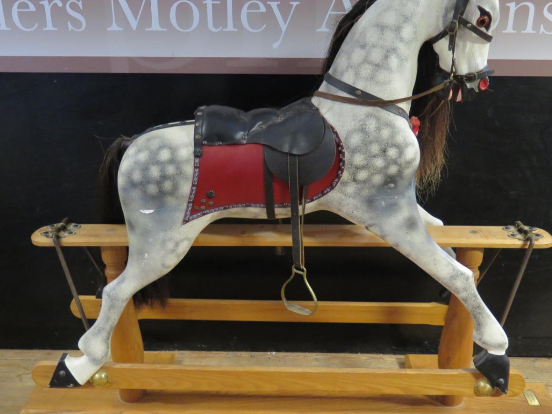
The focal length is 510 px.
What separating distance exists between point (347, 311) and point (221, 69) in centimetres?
97

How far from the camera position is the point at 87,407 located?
182cm

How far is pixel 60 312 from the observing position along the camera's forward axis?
2.24m

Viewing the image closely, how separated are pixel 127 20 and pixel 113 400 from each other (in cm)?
134

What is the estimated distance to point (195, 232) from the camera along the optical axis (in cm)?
146

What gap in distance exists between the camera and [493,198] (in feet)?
6.54

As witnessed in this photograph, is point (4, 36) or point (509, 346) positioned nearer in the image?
point (4, 36)

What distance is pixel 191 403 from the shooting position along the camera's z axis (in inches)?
72.1

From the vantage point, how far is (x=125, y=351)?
1790mm

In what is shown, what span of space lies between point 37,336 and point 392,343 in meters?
1.59

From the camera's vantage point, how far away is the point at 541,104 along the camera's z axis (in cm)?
185

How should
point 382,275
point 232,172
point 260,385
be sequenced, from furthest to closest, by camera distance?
point 382,275 → point 260,385 → point 232,172

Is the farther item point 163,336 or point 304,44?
point 163,336

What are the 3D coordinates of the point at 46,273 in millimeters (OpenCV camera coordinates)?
(-976, 284, 2171)

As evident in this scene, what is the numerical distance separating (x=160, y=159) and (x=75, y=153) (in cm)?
74

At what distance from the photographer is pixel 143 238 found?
144 cm

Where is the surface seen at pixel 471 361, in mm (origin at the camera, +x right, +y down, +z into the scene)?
(699, 555, 1825)

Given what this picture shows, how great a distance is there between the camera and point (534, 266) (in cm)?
212

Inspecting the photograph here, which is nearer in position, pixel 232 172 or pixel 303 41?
pixel 232 172

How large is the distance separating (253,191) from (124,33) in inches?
30.6

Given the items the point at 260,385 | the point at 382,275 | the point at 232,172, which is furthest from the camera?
the point at 382,275

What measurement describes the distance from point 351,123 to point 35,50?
115 cm

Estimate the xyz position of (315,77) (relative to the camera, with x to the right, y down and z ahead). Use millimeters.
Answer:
(138, -454, 1819)
